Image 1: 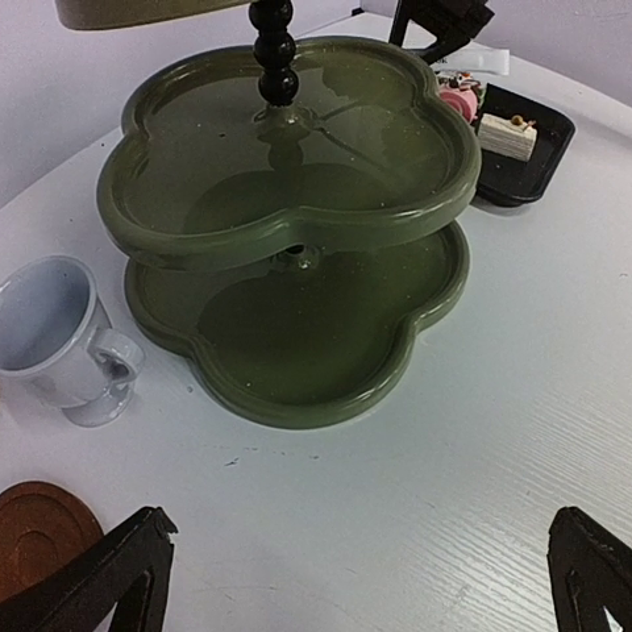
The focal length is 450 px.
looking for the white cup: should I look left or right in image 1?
left
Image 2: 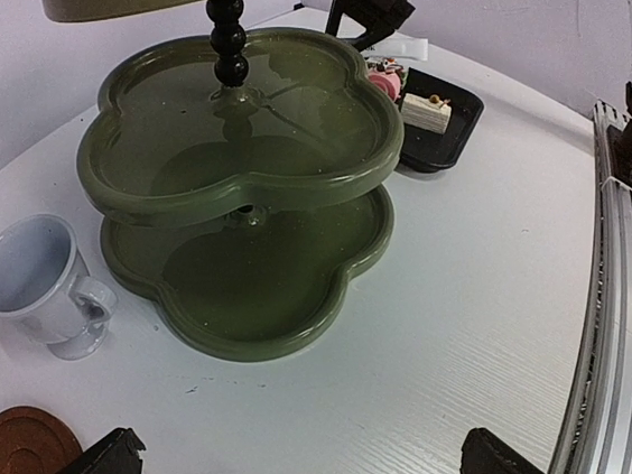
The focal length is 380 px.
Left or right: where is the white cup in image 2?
left
